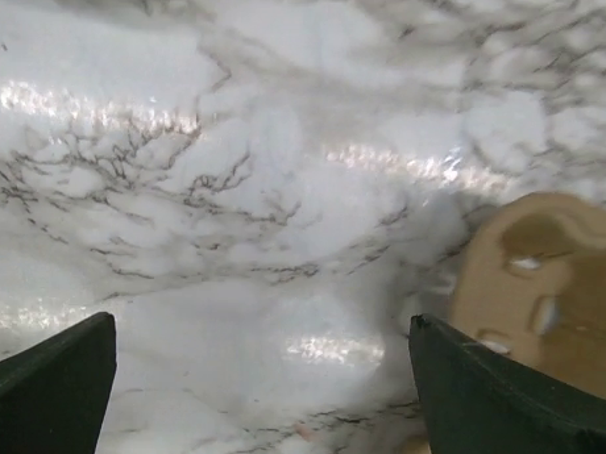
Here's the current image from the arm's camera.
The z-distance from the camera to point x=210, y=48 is 23cm.
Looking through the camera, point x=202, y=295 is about 23cm away.
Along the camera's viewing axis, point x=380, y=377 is 25cm out.
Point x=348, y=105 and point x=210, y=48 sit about 7cm from each other.
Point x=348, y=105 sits 24cm from the camera.
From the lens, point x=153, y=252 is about 23cm away.
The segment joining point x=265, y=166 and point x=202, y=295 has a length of 7cm.
